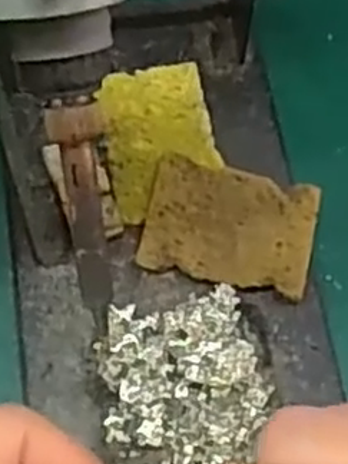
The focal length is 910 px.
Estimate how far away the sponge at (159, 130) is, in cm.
32.0
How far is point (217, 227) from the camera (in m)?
0.30
